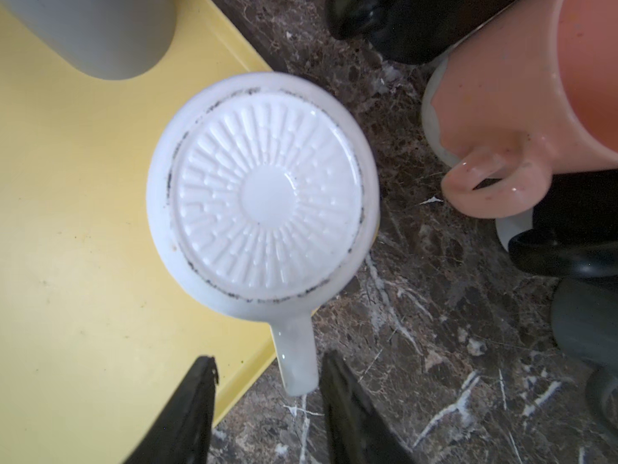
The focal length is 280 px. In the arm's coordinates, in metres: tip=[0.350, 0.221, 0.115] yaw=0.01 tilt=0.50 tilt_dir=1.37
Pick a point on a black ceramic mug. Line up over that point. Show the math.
Black ceramic mug: pixel (602, 232)
Spot straight below the gripper: (248, 289)
Offset right in the picture ≈ 0.170 m
Offset up in the picture ≈ 0.038 m
Picture right, in the arm's axes = (cos(yaw), sin(yaw)) = (cos(0.01), sin(0.01)) = (1.000, 0.010)
Picture up, in the arm's axes = (-sin(yaw), cos(yaw)) = (-0.010, 1.000)
Move = offset right × picture right + offset up × picture up = 0.170 × (1.000, 0.010) + 0.038 × (-0.010, 1.000) = (0.170, 0.040) m
Target = tip + move = (0.350, 0.221) + (0.170, 0.040) = (0.520, 0.261) m
Distance to move = √(0.170² + 0.040²) = 0.175 m
Lined up already (within 0.02 m)? 0.175 ≥ 0.02, so no
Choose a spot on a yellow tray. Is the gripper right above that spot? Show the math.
Yellow tray: pixel (36, 334)
Spot straight below the gripper: (248, 289)
Offset right in the picture ≈ -0.133 m
Offset up in the picture ≈ -0.022 m
Picture right, in the arm's axes = (cos(yaw), sin(yaw)) = (cos(0.01), sin(0.01)) = (1.000, 0.010)
Picture up, in the arm's axes = (-sin(yaw), cos(yaw)) = (-0.010, 1.000)
Move = offset right × picture right + offset up × picture up = -0.133 × (1.000, 0.010) + (-0.022) × (-0.010, 1.000) = (-0.133, -0.023) m
Target = tip + move = (0.350, 0.221) + (-0.133, -0.023) = (0.217, 0.198) m
Distance to move = √((-0.133)² + (-0.023)²) = 0.135 m
Lined up (within 0.02 m)? 0.135 ≥ 0.02, so no
